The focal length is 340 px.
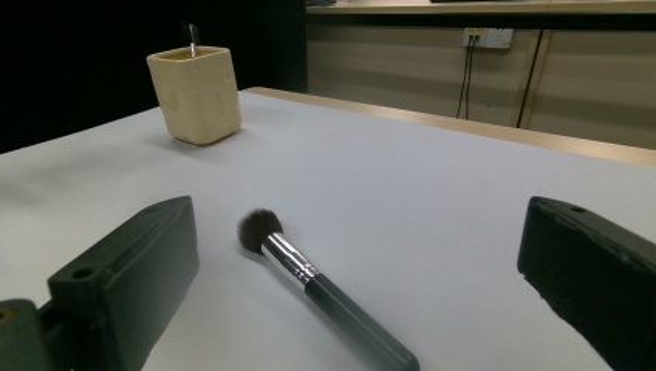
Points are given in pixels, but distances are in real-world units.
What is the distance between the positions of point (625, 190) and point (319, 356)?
12.09 inches

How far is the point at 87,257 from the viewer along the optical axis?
6.1cm

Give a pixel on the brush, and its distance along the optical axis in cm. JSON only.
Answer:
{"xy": [325, 294], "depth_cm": 19.9}

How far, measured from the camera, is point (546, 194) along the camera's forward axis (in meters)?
0.302

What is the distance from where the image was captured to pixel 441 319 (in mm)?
199

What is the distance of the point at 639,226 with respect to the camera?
0.257 metres

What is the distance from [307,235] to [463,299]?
12.2 centimetres

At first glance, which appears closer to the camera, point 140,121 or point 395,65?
point 140,121

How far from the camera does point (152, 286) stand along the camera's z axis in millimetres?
68

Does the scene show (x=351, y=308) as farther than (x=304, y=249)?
No

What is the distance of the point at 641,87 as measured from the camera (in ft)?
3.708

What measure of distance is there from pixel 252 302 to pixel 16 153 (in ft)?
1.486

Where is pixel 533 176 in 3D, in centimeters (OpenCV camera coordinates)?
(20.1, -0.8, 32.7)

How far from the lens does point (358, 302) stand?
0.696ft

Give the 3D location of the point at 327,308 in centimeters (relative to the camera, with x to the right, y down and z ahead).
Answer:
(0.0, 7.2, 19.6)

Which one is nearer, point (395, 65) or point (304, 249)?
point (304, 249)

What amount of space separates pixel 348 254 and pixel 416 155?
17.9 centimetres

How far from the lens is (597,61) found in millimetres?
1161
